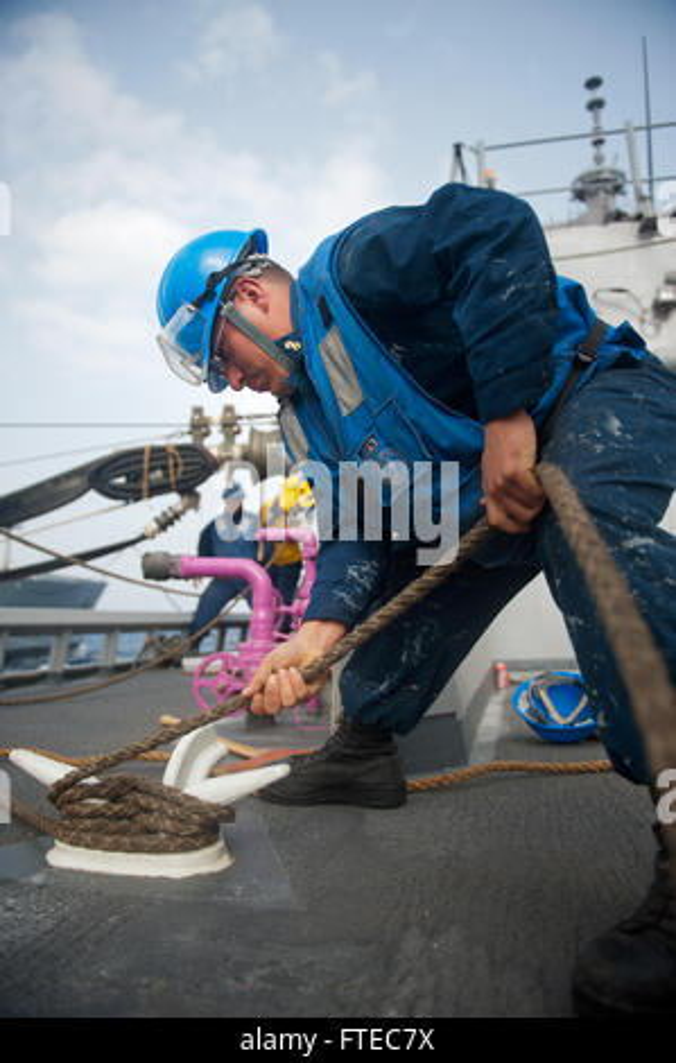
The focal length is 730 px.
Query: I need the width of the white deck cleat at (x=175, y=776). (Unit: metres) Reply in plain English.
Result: Something like 0.20 m.
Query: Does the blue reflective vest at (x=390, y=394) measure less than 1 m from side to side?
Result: yes
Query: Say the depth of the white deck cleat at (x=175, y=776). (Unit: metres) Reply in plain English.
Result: Roughly 1.19 m.
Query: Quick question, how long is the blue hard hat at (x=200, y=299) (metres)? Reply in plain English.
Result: Probably 0.31 m.
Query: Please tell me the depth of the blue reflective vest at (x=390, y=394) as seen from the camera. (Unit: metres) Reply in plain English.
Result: Looks like 1.14 m.
